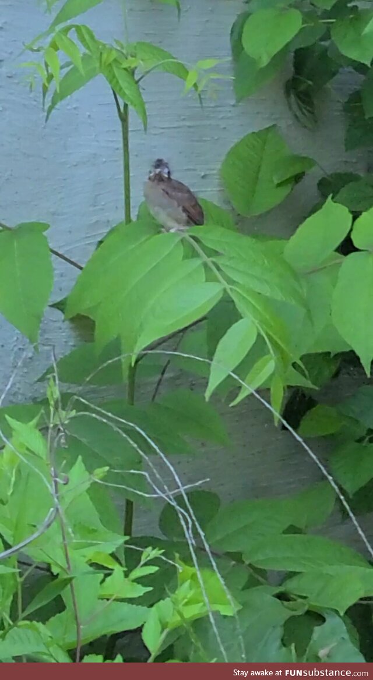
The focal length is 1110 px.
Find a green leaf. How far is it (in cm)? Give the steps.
Position in the image: (268, 517)
Edges: (206, 537), (334, 497)
Apparent size = √((334 − 206)² + (537 − 497)²) = 134 px
True size ≈ 17.1 cm
Distance = focal length × true size ÷ apparent size = 1110 × 17.1 ÷ 134 = 141.6 cm
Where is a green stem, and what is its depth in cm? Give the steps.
Position in the image: (130, 502)
Edges: (127, 535), (131, 367)
Apparent size = √((131 − 127)² + (535 − 367)²) = 168 px
True size ≈ 23.0 cm
Distance = focal length × true size ÷ apparent size = 1110 × 23.0 ÷ 168 = 152.0 cm
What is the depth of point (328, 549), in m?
1.352
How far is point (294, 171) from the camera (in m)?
1.725
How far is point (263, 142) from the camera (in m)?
1.740
